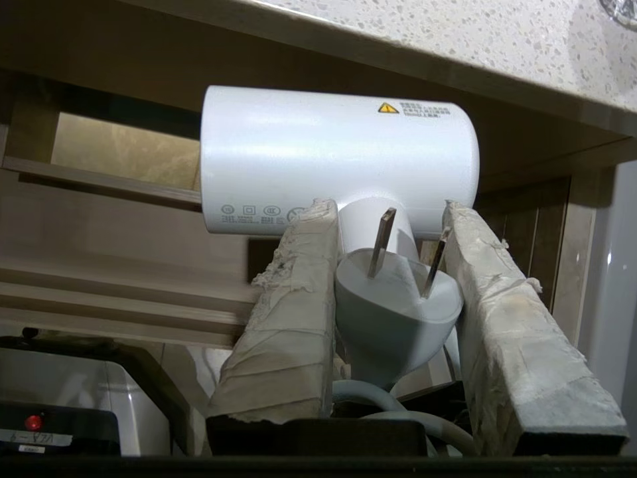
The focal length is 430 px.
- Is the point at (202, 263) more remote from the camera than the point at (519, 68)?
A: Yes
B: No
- A
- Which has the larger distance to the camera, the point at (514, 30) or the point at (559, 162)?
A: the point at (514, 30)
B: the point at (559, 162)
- B
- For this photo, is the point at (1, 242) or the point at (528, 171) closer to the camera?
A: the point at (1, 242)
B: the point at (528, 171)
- B
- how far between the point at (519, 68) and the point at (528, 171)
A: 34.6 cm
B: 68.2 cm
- A
